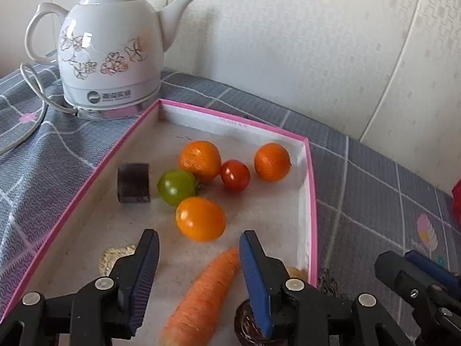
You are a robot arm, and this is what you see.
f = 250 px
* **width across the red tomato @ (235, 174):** 29 millimetres
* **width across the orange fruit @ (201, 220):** 38 millimetres
